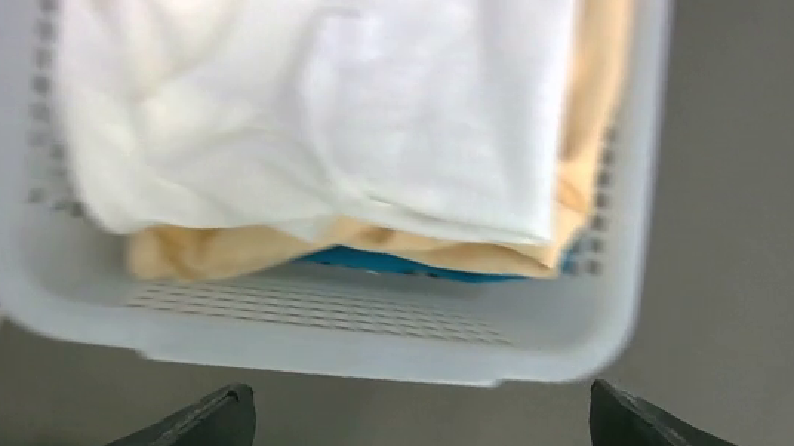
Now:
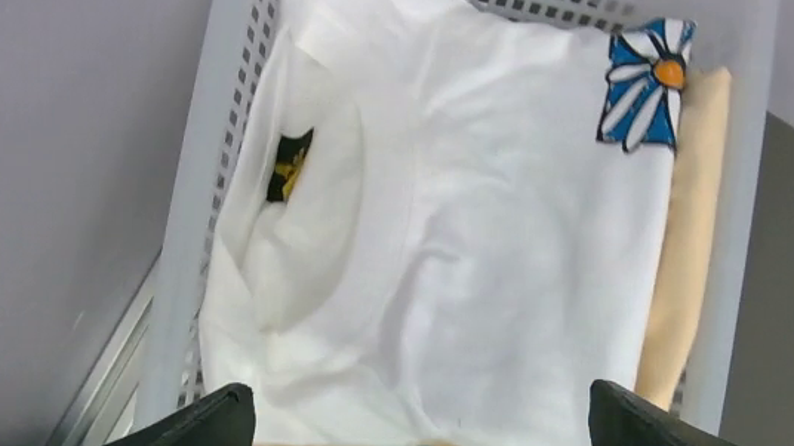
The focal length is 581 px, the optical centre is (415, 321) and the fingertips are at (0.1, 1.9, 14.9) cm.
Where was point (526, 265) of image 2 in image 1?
[437, 18]
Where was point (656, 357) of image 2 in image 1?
[582, 110]
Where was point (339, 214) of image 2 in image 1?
out of view
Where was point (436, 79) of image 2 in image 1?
out of view
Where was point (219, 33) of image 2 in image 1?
out of view
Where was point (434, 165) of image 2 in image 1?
out of view
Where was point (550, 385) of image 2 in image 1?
[473, 138]
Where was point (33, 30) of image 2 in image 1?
out of view
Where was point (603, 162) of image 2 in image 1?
out of view
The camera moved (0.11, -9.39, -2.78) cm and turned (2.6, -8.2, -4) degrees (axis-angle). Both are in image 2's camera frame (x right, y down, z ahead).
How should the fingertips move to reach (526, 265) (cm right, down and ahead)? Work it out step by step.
Match in image 1: (437, 18)
Lens distortion: small
Without the rotation = (437, 18) rotated by (-2.6, 8.2, 4) degrees = (540, 51)
Parallax in y = 51 − 265 = -214 px
Pixels from centre = 51 − 321 = -270 px
Depth = (focal length × move down − pixels from centre × move ahead) ÷ parallax = (581 × (-9.39) − (-270) × (-2.78)) ÷ (-214) = (-5455.59 − 750.6) ÷ (-214) = -6206.19 ÷ (-214) = 29.0 cm
Right of the camera = (x − centre x) × depth ÷ focal length = (526 − 415) × 29.0 ÷ 581 = 5.5 cm
Down from the camera = (y − centre y) × depth ÷ focal length = (265 − 321) × 29.0 ÷ 581 = -2.8 cm
From the fingertips = (right, down, depth) − fingertips = (5.5, -2.8, 29.0) − (0.1, 1.9, 14.9) = (5.4, -4.7, 14.1) cm
Between the fingers? no
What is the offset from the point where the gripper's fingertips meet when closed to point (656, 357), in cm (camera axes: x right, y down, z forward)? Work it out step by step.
Match in image 1: (582, 110)
Lens distortion: small
Without the rotation = (582, 110) rotated by (-2.6, 8.2, 4) degrees = (687, 144)
Parallax in y = 144 − 357 = -213 px
Pixels from centre = 144 − 321 = -177 px
Depth = (focal length × move down − pixels from centre × move ahead) ÷ parallax = (581 × (-9.39) − (-177) × (-2.78)) ÷ (-213) = (-5455.59 − 492.06) ÷ (-213) = -5947.65 ÷ (-213) = 27.9 cm
Right of the camera = (x − centre x) × depth ÷ focal length = (656 − 415) × 27.9 ÷ 581 = 11.6 cm
Down from the camera = (y − centre y) × depth ÷ focal length = (357 − 321) × 27.9 ÷ 581 = 1.7 cm
From the fingertips = (right, down, depth) − fingertips = (11.6, 1.7, 27.9) − (0.1, 1.9, 14.9) = (11.5, -0.2, 13.0) cm
Between the fingers? no
